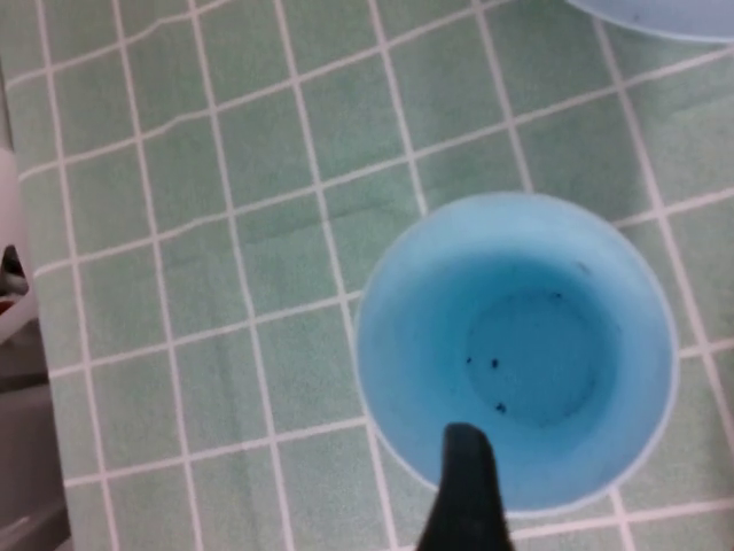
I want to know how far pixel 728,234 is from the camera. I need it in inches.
9.9 inches
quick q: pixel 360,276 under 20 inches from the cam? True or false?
true
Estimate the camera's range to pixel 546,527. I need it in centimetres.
25.5 centimetres
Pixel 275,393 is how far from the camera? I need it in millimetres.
293 millimetres
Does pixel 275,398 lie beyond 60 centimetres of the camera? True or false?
false
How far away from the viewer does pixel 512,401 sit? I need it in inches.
10.1 inches
